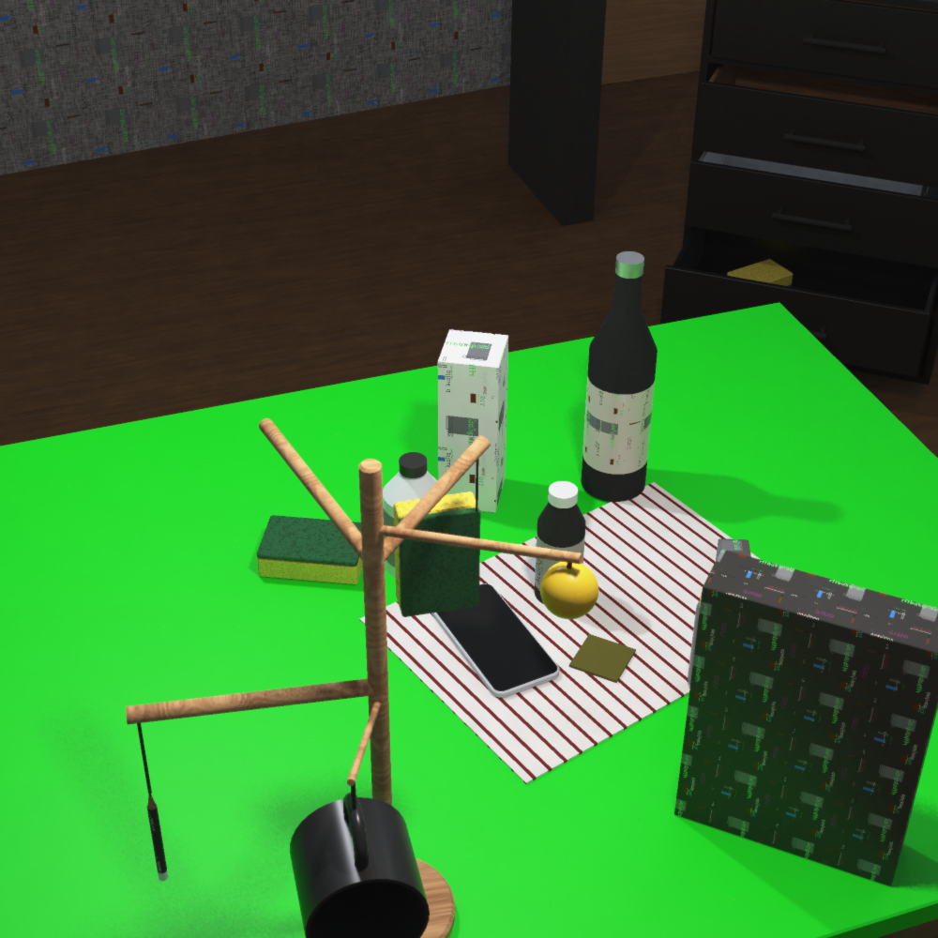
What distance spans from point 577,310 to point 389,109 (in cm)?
116.3

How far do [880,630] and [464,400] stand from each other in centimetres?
62.5

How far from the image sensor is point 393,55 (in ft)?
14.006

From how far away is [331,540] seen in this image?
5.714ft

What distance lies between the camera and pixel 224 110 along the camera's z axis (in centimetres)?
414.6

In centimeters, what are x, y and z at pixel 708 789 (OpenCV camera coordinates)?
(21.7, 28.9, 143.2)

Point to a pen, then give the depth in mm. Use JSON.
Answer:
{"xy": [157, 839], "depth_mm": 1250}

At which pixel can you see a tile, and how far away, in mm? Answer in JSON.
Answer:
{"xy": [602, 658], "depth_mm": 1632}

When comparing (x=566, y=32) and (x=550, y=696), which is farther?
(x=566, y=32)

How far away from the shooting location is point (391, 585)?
1730mm

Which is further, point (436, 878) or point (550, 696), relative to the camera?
point (550, 696)

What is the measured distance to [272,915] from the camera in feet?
4.510

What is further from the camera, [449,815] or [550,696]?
[550,696]

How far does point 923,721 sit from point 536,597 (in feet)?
1.715

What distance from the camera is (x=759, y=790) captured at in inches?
55.35

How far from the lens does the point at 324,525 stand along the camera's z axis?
176.3cm

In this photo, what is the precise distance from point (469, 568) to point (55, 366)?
2.206 meters

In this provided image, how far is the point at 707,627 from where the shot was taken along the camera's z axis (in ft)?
4.356

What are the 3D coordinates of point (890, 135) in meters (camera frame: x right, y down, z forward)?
(0.764, -0.604, 2.872)
